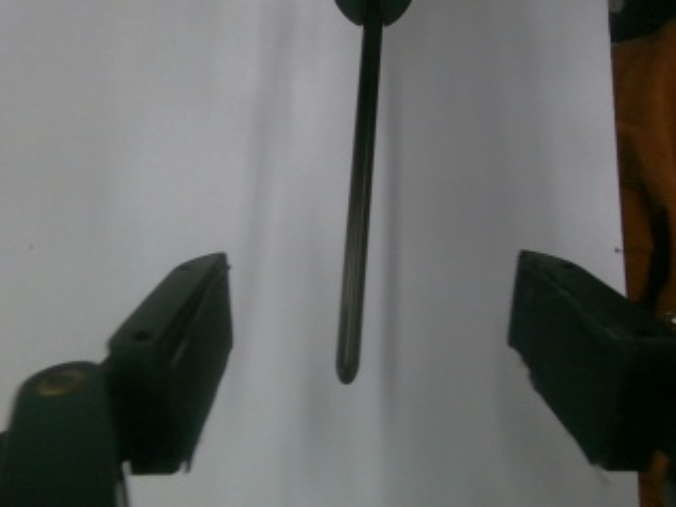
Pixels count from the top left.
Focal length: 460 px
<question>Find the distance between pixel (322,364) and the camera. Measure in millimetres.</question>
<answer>It's 173 millimetres away.</answer>
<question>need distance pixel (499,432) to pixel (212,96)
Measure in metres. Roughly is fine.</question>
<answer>They're about 0.18 metres apart.</answer>
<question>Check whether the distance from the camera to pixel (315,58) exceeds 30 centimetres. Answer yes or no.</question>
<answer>No.</answer>
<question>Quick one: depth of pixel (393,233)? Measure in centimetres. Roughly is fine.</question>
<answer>About 18 centimetres.</answer>
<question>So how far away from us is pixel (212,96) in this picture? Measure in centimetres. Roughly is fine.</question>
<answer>Estimated at 19 centimetres.</answer>
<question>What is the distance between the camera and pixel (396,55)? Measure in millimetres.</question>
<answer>Looks like 197 millimetres.</answer>
